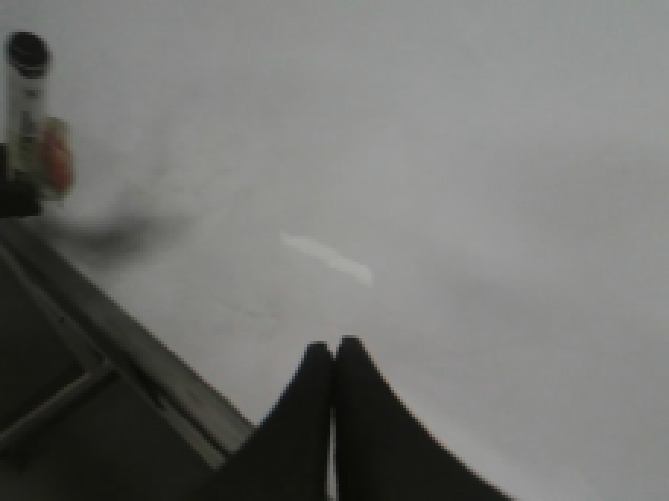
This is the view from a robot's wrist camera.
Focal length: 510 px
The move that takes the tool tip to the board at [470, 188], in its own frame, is 58 mm to the right, 14 mm up and 114 mm forward.
